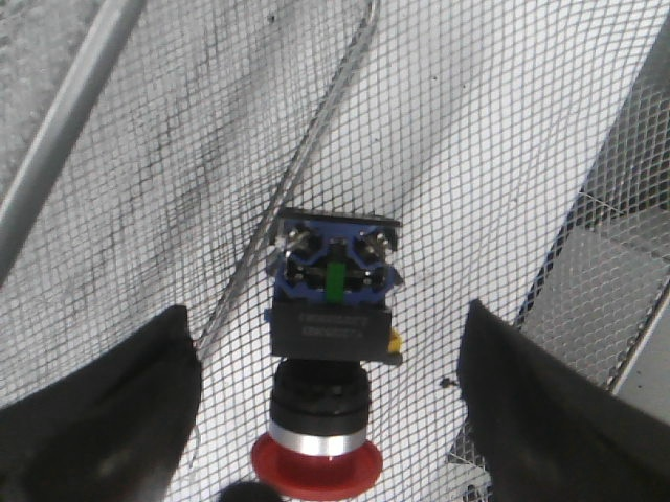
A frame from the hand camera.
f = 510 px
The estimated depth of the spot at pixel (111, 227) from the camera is 0.240 m.
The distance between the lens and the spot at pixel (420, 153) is 0.249 m.
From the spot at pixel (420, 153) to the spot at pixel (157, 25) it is 0.135 m.
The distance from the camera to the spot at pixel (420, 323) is 0.253 m.
